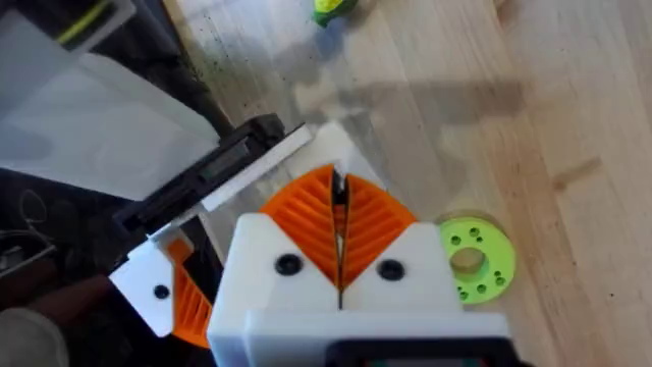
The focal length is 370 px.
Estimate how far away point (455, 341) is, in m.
0.105
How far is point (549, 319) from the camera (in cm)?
38.7
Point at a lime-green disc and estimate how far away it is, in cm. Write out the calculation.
Location: (476, 244)
Edge pixels: (468, 217), (494, 298)
Size in pixels = √((494 - 468)² + (298 - 217)²) = 85 px
Actual size ≈ 8.7 cm
Depth = focal length · actual size / size in pixels = 370 · 8.7 / 85 = 37.9 cm
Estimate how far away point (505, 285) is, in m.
0.367
